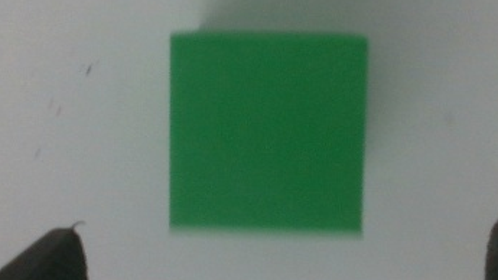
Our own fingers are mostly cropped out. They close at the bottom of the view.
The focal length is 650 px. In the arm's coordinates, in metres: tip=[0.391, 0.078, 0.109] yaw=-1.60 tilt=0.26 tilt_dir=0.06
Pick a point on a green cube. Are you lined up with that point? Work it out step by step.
Green cube: pixel (267, 87)
Going straight down, the gripper lands at: (288, 206)
Error right in the picture ≈ -0.004 m
Error up in the picture ≈ 0.030 m
Picture right, in the arm's axes = (cos(yaw), sin(yaw)) = (cos(-1.60), sin(-1.60)) = (-0.029, -1.000)
Picture up, in the arm's axes = (-sin(yaw), cos(yaw)) = (1.000, -0.029)
Move = error right · picture right + error up · picture up = -0.004 · (-0.029, -1.000) + 0.030 · (1.000, -0.029) = (0.030, 0.003) m
Target = tip + move = (0.391, 0.078) + (0.030, 0.003) = (0.421, 0.081) m
Length of the move = √(0.030² + 0.003²) = 0.030 m
Lined up (within 0.02 m)? 0.030 ≥ 0.02, so no
